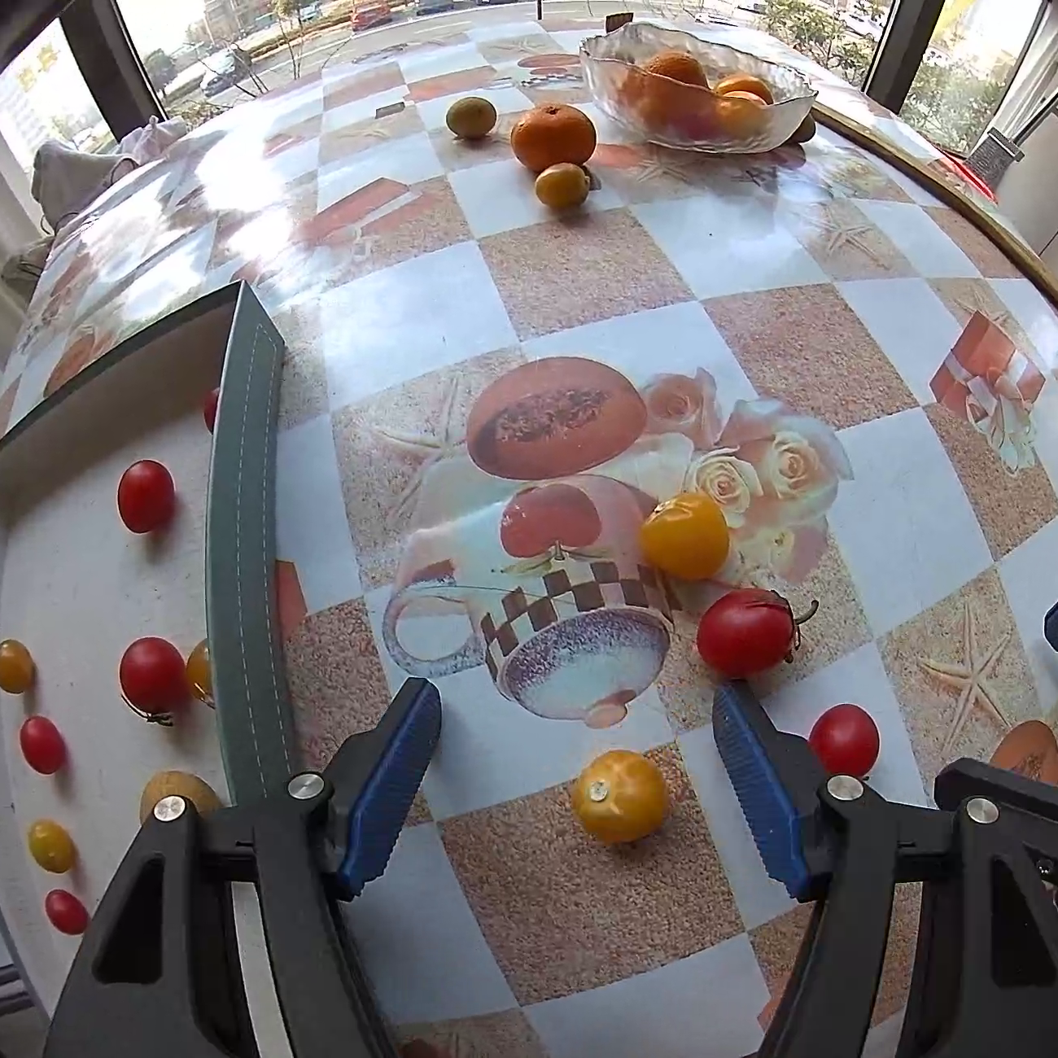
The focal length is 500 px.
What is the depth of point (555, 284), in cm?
16.0
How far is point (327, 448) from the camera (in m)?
0.14
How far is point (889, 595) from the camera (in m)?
0.13
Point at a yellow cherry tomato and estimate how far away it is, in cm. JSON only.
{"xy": [618, 796], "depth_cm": 10.0}
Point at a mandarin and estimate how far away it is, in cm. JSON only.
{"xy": [553, 137], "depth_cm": 16.0}
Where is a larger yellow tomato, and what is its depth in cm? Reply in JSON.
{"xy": [684, 535], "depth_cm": 11.7}
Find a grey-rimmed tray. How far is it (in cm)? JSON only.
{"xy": [247, 530], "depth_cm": 11.4}
